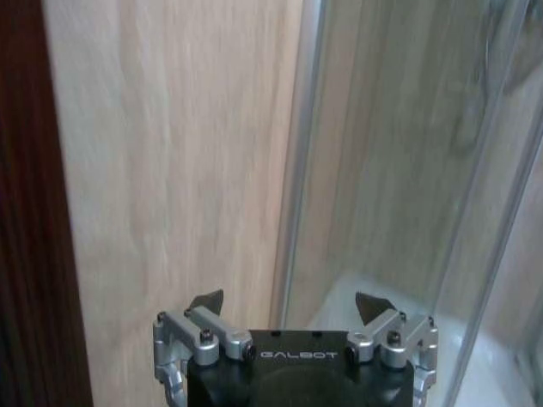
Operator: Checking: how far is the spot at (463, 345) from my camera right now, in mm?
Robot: around 609 mm
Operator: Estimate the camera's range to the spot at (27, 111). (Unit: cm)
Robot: around 25.2 cm
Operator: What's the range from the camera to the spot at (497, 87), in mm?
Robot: around 496 mm
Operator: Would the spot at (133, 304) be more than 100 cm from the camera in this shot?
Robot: no
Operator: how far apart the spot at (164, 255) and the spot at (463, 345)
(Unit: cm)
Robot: around 64.5 cm
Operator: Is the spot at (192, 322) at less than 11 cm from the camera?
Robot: no
